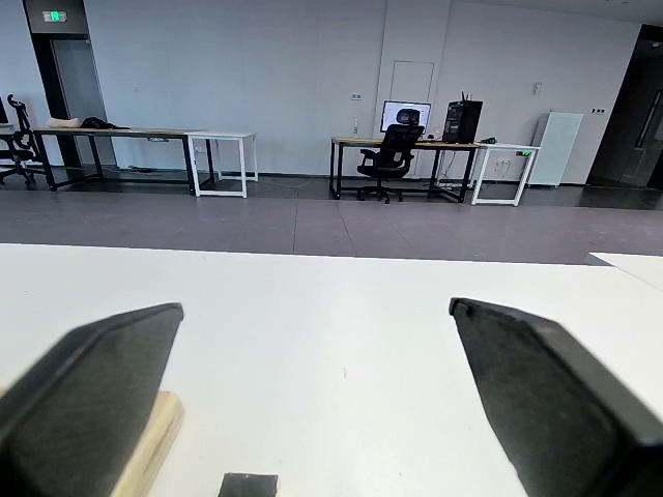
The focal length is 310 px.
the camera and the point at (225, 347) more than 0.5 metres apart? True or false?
false
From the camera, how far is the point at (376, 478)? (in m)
Roughly 0.144 metres from the viewpoint.
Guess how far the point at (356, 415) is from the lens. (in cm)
Estimated at 17.2 centimetres.
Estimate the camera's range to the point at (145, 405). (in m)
The camera is 0.078 metres from the point at (145, 405).
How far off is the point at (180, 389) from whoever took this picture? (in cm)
I'd estimate 18.4 centimetres.
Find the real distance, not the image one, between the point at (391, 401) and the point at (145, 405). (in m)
Approximately 0.138 metres.
